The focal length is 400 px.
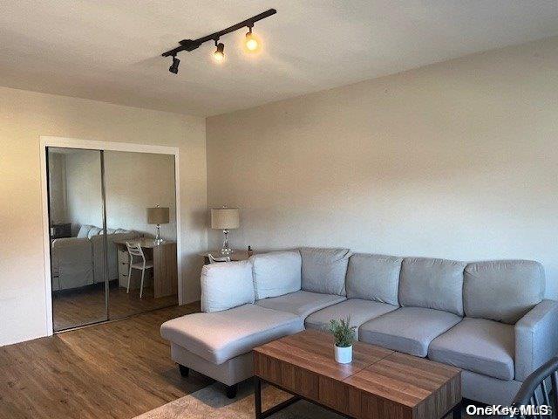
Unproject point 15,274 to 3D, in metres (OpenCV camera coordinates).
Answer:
(-2.69, 0.66, 4.05)

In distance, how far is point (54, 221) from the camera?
4.30 m

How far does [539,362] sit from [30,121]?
4.87m

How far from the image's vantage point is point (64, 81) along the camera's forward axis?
379 cm

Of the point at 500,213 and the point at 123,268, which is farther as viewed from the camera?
the point at 123,268

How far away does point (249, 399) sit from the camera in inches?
115

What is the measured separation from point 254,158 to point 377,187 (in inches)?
70.1

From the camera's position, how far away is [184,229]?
546 centimetres

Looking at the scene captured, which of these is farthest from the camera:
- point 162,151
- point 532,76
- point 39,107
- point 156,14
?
point 162,151

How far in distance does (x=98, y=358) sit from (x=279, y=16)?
3.30 metres

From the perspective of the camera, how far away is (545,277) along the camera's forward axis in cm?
300

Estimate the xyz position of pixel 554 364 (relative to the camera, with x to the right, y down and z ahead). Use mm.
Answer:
(818, 460, 1179)

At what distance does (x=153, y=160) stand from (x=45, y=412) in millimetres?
3129

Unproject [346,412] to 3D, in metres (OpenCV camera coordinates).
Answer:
(0.37, 1.10, 2.16)

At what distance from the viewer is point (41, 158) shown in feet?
13.7

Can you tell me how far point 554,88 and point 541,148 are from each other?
44cm

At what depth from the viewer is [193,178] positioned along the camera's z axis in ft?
18.3

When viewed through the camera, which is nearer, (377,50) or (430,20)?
(430,20)

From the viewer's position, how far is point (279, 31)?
271 centimetres

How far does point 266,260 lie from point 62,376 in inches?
79.4

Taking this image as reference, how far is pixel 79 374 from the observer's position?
3344 millimetres

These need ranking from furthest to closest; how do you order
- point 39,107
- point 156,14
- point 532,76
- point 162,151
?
point 162,151, point 39,107, point 532,76, point 156,14

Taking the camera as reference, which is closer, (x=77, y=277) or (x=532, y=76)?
(x=532, y=76)
